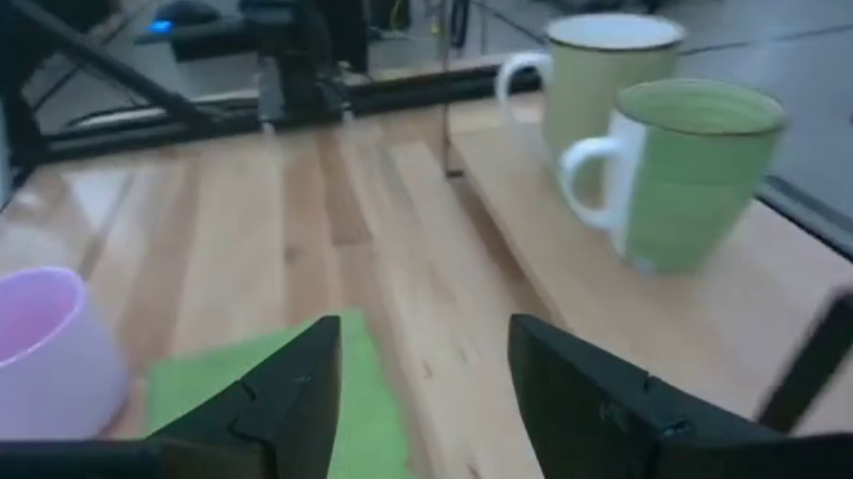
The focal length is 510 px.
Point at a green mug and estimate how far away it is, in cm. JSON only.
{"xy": [687, 148], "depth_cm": 26.5}
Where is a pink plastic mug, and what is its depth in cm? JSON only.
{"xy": [0, 382], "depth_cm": 26.0}
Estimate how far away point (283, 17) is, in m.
0.605
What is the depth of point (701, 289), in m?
0.316
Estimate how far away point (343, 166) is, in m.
0.587
